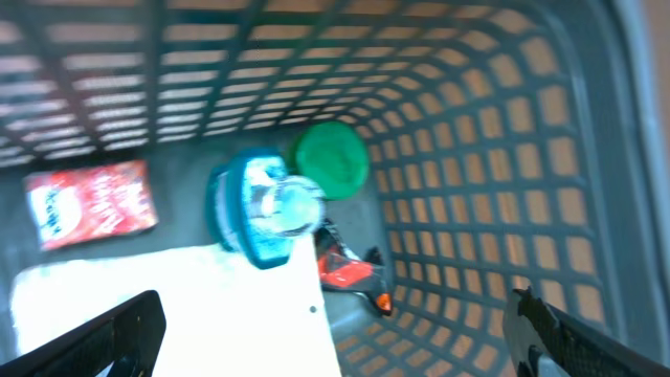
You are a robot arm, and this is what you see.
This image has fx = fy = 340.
What is the depth value of point (618,268)?
A) 21.9 cm
B) 14.4 cm
A
Which one is farther, camera-wise: point (77,198) or point (579,337)?
A) point (579,337)
B) point (77,198)
B
From the camera, how far is point (46,49)?
A) 35.3 cm
B) 21.0 cm
C) 12.5 cm
C
